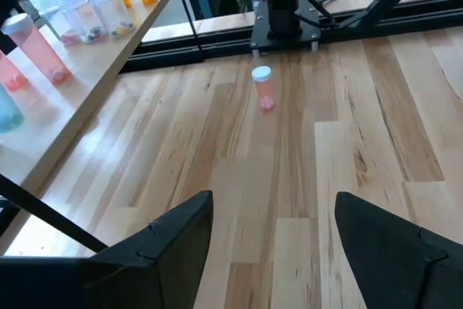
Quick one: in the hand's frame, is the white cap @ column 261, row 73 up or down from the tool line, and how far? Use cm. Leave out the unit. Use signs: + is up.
3.4
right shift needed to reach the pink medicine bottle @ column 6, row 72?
No
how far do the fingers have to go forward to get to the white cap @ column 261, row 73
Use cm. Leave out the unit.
29.0
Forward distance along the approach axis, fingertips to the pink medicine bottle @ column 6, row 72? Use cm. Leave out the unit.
20.4
